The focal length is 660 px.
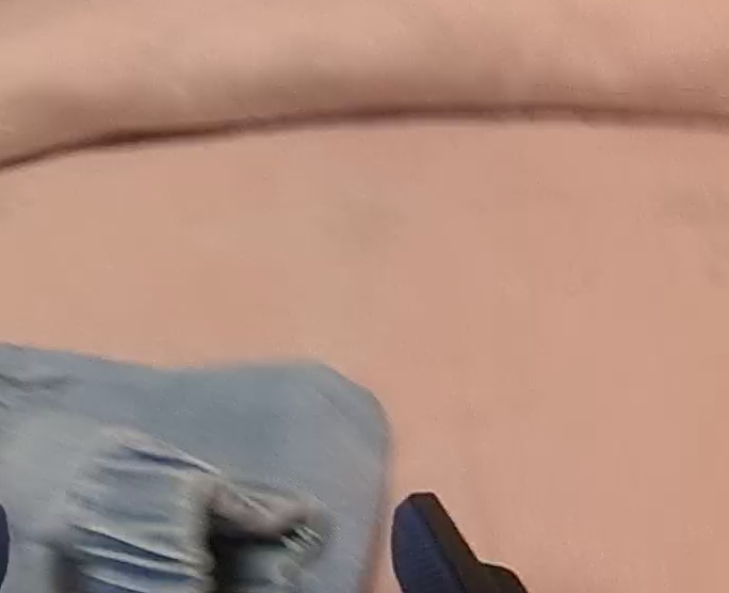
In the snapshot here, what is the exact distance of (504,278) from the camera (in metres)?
0.28

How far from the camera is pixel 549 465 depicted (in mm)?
213

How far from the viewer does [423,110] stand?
0.36 m

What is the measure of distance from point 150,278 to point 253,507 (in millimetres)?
154

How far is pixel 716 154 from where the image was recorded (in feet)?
1.13

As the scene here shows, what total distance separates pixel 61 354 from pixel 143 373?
0.04m

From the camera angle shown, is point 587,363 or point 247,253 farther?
point 247,253

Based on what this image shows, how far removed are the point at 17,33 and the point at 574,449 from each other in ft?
1.32

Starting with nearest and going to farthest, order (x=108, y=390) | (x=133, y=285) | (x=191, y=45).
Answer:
1. (x=108, y=390)
2. (x=133, y=285)
3. (x=191, y=45)

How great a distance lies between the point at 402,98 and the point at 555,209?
0.348 feet

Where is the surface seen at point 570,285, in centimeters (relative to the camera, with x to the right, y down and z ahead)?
(8.9, -0.6, 27.3)

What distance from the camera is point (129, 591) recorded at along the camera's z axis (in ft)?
0.45

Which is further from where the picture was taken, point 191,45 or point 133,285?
point 191,45

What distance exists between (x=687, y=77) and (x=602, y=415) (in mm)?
225

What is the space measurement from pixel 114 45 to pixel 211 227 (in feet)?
0.46

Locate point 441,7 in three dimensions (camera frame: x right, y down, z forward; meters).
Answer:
(0.049, -0.158, 0.338)

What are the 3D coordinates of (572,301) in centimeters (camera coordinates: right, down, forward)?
(8.8, 0.1, 26.7)

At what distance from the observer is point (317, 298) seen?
275 millimetres

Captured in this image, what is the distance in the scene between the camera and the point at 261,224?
312 millimetres

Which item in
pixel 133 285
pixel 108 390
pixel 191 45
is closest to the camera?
pixel 108 390

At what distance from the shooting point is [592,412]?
0.23m

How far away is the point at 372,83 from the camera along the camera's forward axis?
13.68 inches

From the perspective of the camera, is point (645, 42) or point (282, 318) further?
point (645, 42)
